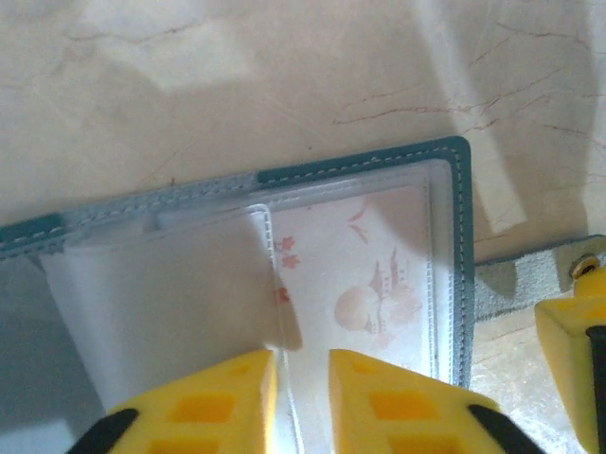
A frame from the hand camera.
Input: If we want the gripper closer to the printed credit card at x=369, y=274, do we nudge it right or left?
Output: right
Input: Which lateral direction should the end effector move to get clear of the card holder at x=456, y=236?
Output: left
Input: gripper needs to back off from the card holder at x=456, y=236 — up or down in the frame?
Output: down
